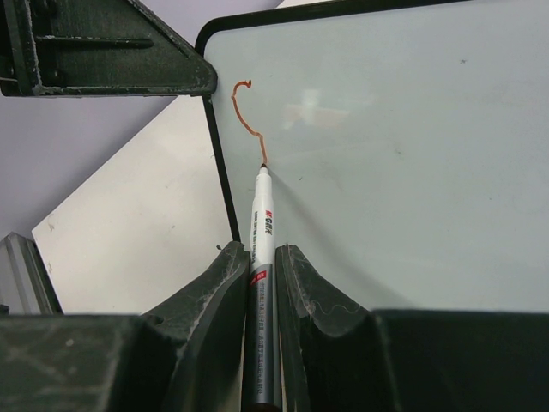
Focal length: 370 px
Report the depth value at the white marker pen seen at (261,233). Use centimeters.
Approximately 15.0 cm.
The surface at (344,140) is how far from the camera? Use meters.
0.168 m.
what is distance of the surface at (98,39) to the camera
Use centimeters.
Estimated at 16.8 cm.
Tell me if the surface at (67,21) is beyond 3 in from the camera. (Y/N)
Y.
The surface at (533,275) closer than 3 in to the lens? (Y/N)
N.
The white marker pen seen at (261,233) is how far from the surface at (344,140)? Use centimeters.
Estimated: 5.8 cm.
